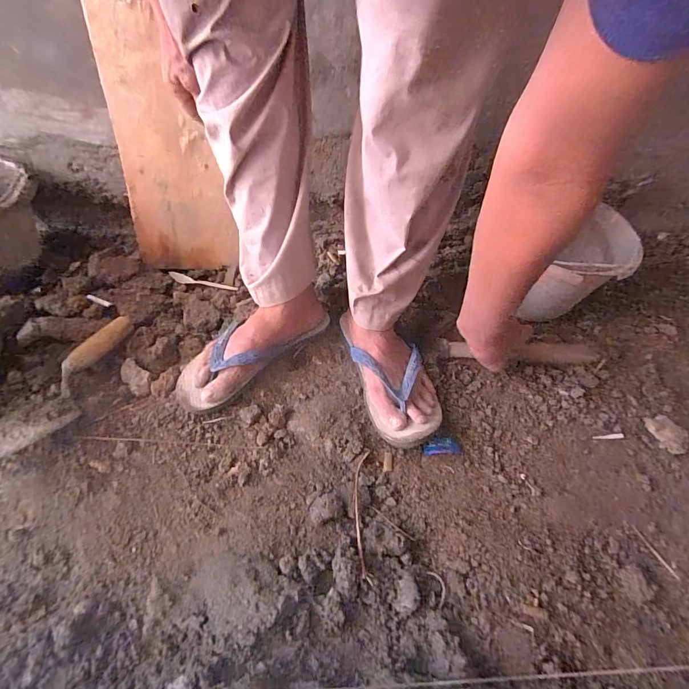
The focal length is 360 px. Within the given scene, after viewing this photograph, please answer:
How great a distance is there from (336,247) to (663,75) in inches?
24.74

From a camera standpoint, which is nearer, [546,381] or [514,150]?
[514,150]

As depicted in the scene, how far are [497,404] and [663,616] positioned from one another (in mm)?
267

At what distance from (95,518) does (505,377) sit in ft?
1.906

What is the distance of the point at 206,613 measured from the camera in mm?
342

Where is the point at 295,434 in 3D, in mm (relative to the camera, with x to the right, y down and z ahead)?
(-66, 121, 488)

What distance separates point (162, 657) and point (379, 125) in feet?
1.741

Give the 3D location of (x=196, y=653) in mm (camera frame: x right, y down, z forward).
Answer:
(-130, 270, 316)

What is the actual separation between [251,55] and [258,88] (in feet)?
0.093

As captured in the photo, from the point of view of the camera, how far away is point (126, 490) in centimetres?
44.2

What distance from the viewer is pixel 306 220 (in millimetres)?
507

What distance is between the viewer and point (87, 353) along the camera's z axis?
554 millimetres

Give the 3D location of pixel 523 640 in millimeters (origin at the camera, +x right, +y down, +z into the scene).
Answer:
(168, 279, 340)

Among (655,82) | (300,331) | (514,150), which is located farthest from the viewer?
(300,331)

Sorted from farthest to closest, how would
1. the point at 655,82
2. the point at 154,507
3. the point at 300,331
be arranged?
the point at 300,331
the point at 154,507
the point at 655,82

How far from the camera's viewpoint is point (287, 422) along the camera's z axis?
0.500 m

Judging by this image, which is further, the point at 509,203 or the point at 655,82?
the point at 509,203

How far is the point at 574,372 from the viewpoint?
1.902 ft

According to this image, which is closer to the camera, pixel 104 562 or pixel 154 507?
pixel 104 562

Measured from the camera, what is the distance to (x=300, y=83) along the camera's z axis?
0.423 m

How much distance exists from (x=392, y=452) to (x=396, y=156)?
350 mm

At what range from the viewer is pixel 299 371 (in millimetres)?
552

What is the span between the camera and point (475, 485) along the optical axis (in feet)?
1.480
